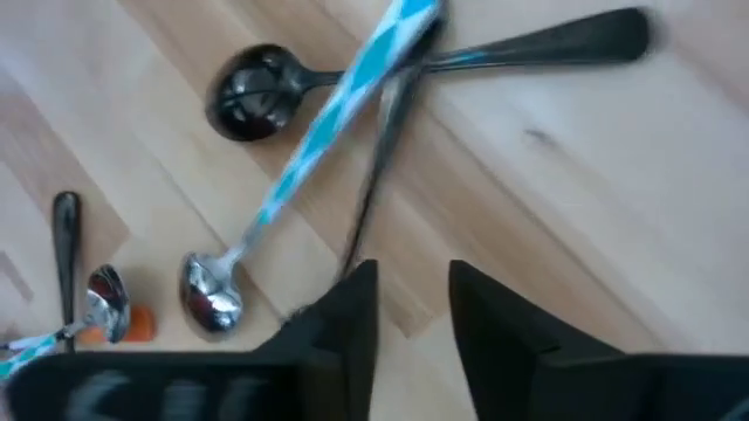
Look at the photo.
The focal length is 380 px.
> In the camera's view, should the gripper head right or left to get from the dark spoon located at (66,205) to the black spoon located at (263,81)? Return JSON.
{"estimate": "right"}
> If the black spoon located at (263,81) and the dark spoon located at (66,205) traded places, would the dark spoon located at (66,205) then be on the left or right of the black spoon located at (263,81) in the photo? Return JSON.
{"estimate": "right"}
> If this image loads line by line from the bottom up, which of the black spoon located at (263,81) or the dark spoon located at (66,205) appears on screen first? Return JSON.
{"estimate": "the dark spoon"}
